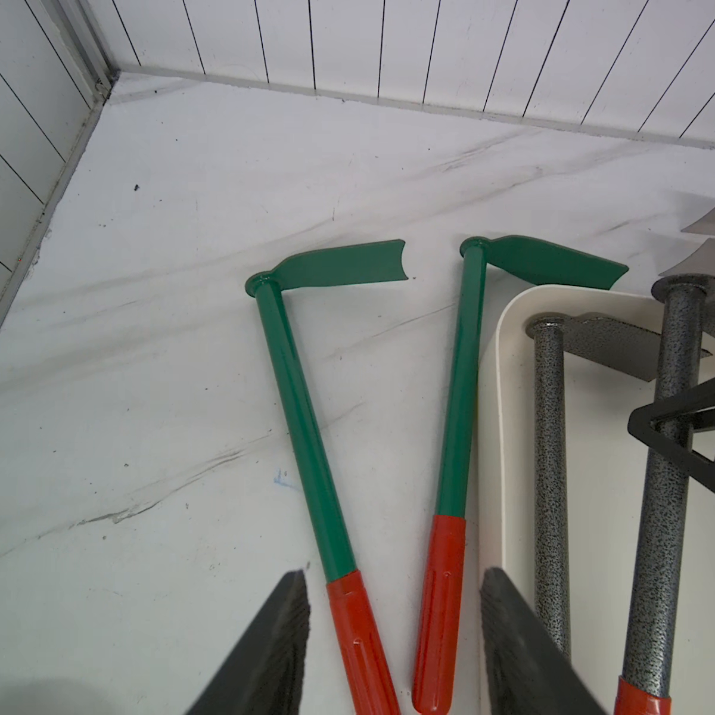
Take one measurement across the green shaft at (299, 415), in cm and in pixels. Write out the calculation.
Physical size ≈ 22.0 cm
Opposite edges: (264, 281), (342, 576)
Size in the image = √((342 - 264)² + (576 - 281)²) = 305 px
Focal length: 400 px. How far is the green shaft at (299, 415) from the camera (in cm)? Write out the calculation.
Depth = focal length · physical size / size in the image = 400 · 22.0 / 305 = 28.9 cm
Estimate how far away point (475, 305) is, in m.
0.350
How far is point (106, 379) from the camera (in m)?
0.315
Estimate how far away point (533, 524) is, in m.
0.300
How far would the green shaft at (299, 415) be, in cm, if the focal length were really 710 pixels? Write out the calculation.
Depth = focal length · physical size / size in the image = 710 · 22.0 / 305 = 51.2 cm
